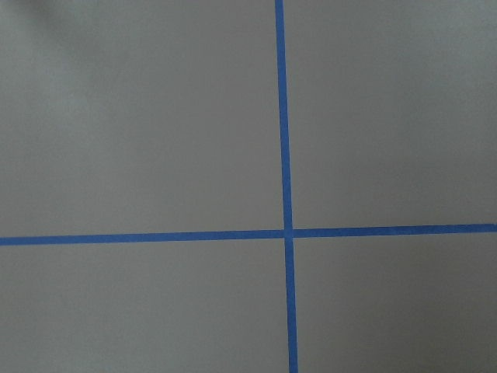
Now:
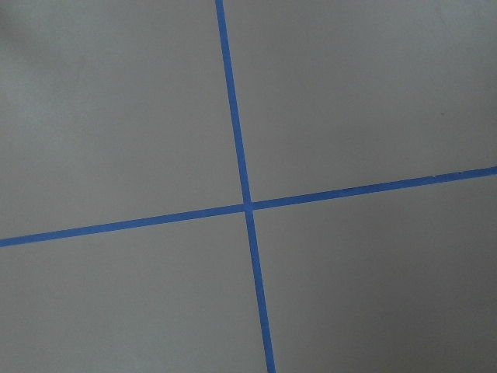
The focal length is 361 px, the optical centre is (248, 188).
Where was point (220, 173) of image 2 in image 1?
[262, 194]
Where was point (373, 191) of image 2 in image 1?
[427, 232]
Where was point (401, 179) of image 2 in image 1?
[458, 222]
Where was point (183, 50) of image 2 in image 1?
[235, 57]
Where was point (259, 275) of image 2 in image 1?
[293, 309]
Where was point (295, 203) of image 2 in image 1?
[340, 235]
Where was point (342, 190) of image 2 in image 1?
[392, 227]
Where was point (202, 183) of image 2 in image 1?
[241, 202]
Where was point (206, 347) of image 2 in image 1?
out of view
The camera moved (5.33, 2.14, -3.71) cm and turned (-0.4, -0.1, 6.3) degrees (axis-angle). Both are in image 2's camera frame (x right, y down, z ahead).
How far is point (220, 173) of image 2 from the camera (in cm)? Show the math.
Match in image 1: (262, 194)
Lens distortion: small
Corrected for the turn = (262, 194) rotated by (0.4, 0.1, -6.3) degrees = (263, 190)
Shift in x = 263 - 220 = 43 px
Pixels from centre = 263 - 248 = 15 px
Depth = (focal length × move right - pixels from centre × move ahead) / shift = (361 × 5.33 - 15 × (-3.71)) / 43 = (1924.13 - (-55.65)) / 43 = 1979.78 / 43 = 46.0 cm
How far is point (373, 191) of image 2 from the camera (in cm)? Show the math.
Match in image 1: (427, 232)
Lens distortion: small
Corrected for the turn = (427, 232) rotated by (0.4, 0.1, -6.3) degrees = (431, 210)
Shift in x = 431 - 373 = 58 px
Pixels from centre = 431 - 248 = 183 px
Depth = (focal length × move right - pixels from centre × move ahead) / shift = (361 × 5.33 - 183 × (-3.71)) / 58 = (1924.13 - (-678.93)) / 58 = 2603.06 / 58 = 44.9 cm
